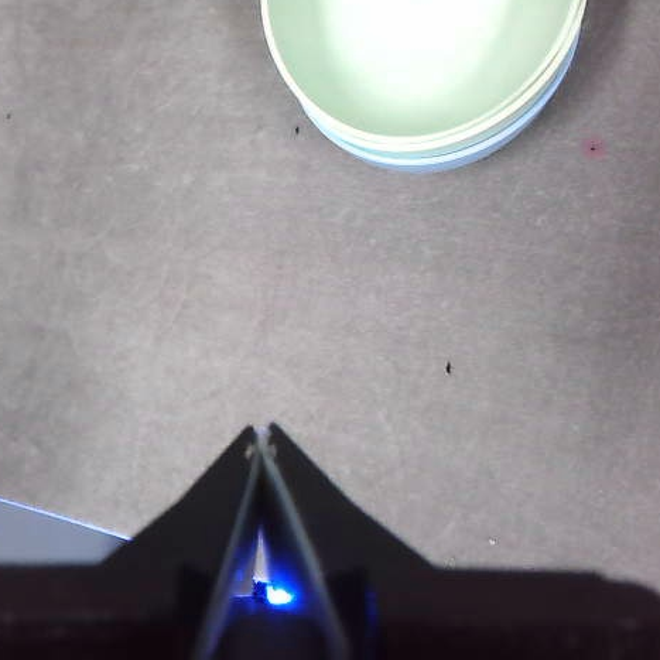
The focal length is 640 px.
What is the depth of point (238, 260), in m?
0.380
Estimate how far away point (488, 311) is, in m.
0.330
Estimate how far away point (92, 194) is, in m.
0.421
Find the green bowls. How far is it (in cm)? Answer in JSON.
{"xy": [421, 51], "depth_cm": 35.3}
